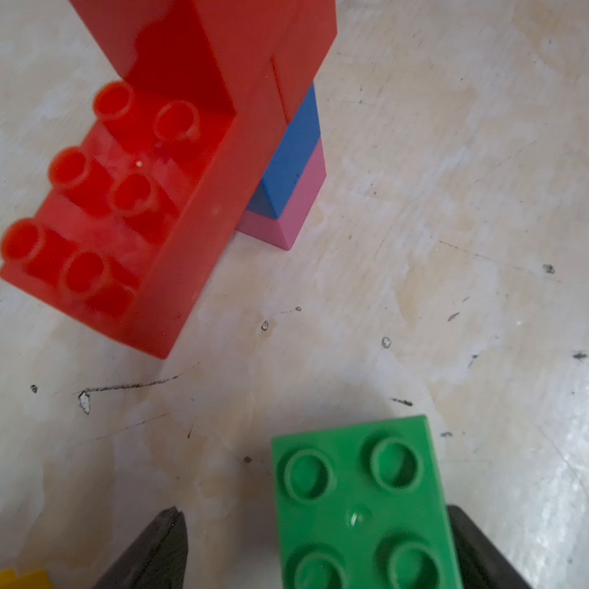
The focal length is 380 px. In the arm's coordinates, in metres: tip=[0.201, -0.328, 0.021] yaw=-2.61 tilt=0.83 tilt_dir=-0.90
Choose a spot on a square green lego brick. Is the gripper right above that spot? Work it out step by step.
Square green lego brick: at (366, 526)
Going straight down, the gripper lands at: (304, 532)
Gap right in the image ≈ 0.016 m
Gap up in the image ≈ 0.005 m
Image right, in the arm's axes = (cos(yaw), sin(yaw)) = (cos(-2.61), sin(-2.61)) = (-0.862, -0.507)
Image up, in the arm's axes = (-sin(yaw), cos(yaw)) = (0.507, -0.862)
Move = gap right · image right + gap up · image up = 0.016 · (-0.862, -0.507) + 0.005 · (0.507, -0.862) = (-0.011, -0.012) m
Target = tip + move = (0.201, -0.328) + (-0.011, -0.012) = (0.190, -0.340) m
Distance to move = √((-0.011)² + (-0.012)²) = 0.016 m
Lined up (within 0.02 m)? 0.016 < 0.02, so yes
